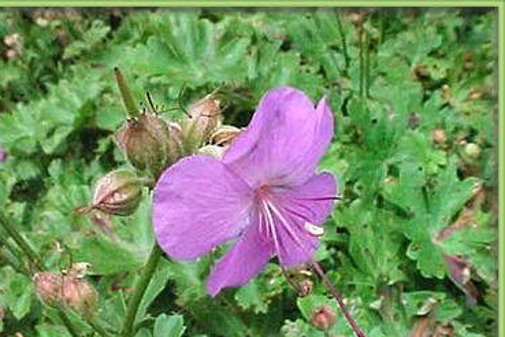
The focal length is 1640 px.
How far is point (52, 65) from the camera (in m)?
0.37
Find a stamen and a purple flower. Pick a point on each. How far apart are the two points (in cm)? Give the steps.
Stamen: pixel (314, 265), depth ≈ 24.9 cm
Purple flower: pixel (255, 193), depth ≈ 24.8 cm
Gap in the image plane ≈ 1.4 cm
Depth gap = 24.9 - 24.8 = 0.1 cm
Distance = √(gap in the image plane² + depth gap²) = √(1.4² + 0.1²) = 1.4 cm
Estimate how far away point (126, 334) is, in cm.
28.7
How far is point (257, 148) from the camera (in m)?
0.24
